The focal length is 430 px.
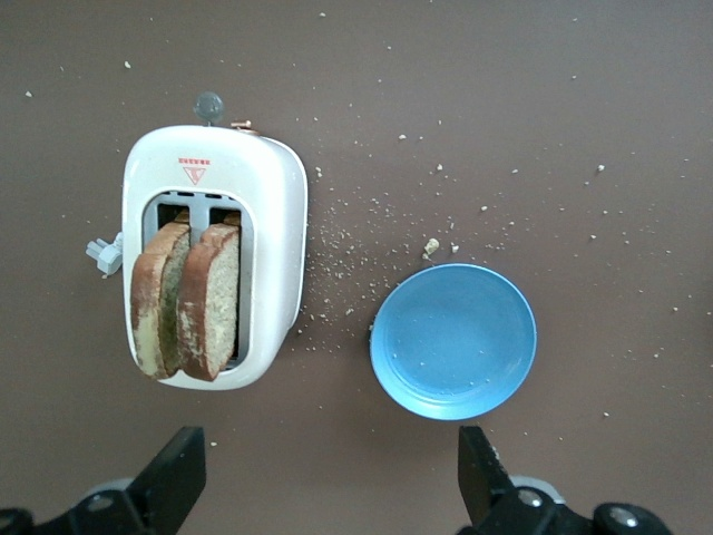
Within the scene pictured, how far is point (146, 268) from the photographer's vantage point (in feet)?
0.928

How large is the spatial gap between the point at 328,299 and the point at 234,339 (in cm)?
17.3

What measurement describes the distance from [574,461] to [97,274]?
653 mm

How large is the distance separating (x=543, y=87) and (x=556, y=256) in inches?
7.56

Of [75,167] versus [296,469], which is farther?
[296,469]

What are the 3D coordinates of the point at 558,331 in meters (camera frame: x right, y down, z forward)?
(0.246, 0.074, 0.533)

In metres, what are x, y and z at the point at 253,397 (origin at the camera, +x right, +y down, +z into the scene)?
(-0.136, 0.159, 0.548)

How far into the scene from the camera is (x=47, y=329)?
1.718ft

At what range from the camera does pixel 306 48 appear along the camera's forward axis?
0.458 metres

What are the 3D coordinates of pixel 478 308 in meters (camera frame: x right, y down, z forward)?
(0.141, 0.043, 0.516)

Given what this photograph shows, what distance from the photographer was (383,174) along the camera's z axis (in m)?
0.489

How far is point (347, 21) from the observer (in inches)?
17.85

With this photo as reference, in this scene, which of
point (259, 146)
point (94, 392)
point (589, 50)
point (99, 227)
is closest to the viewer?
point (259, 146)

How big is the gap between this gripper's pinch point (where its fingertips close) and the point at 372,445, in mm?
434

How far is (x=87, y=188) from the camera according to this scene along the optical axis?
19.17 inches

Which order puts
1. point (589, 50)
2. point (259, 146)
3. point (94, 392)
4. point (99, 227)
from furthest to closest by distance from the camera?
point (94, 392) → point (99, 227) → point (589, 50) → point (259, 146)

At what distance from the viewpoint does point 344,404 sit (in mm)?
551

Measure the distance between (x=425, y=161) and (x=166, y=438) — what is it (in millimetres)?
478

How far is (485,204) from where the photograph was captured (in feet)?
1.631

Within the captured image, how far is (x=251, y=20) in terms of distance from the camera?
17.78 inches

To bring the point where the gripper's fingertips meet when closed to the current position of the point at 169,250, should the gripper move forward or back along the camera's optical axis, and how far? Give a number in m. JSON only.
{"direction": "forward", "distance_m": 0.139}

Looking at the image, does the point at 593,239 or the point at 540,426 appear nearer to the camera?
the point at 593,239

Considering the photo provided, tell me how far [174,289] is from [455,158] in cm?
32.8

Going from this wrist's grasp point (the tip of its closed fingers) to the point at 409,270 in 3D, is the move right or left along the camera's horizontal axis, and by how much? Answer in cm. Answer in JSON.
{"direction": "right", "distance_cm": 6.9}

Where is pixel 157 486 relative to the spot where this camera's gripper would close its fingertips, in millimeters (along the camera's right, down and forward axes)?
(-44, -5, -49)

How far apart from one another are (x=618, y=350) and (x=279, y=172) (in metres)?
0.471

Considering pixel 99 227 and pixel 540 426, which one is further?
pixel 540 426
